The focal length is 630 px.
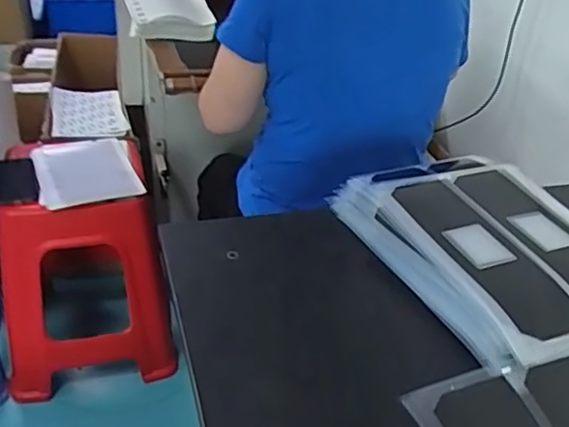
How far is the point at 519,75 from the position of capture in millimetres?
1531

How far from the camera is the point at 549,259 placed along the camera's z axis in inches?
25.86

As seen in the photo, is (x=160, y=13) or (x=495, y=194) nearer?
(x=495, y=194)

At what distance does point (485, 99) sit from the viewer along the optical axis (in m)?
1.618

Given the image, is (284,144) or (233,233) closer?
(233,233)

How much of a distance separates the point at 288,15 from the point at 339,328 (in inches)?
20.08

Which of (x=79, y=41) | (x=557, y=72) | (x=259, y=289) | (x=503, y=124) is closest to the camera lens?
(x=259, y=289)

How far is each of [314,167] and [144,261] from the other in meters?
0.481

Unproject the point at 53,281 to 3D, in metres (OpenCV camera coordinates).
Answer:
(-0.563, 0.166, 1.587)

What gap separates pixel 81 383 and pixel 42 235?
0.384 metres

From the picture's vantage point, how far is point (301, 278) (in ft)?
2.123

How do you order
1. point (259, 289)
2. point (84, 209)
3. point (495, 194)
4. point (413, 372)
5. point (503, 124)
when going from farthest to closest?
point (503, 124), point (84, 209), point (495, 194), point (259, 289), point (413, 372)

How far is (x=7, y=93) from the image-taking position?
5.141 feet

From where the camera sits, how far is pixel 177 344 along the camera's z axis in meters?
1.436

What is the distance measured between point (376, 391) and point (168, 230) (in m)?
0.296

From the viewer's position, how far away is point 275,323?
60.0cm

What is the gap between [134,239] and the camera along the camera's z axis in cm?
126.6

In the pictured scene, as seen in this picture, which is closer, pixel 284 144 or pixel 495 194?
pixel 495 194

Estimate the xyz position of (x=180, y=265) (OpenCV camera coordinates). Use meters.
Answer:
(-0.107, 0.054, 0.660)

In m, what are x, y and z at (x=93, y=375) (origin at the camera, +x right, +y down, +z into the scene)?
(-0.422, 0.358, 1.429)

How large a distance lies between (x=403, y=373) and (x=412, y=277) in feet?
0.411

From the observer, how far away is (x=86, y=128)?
156.1 centimetres

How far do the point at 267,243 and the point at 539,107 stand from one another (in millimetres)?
1154
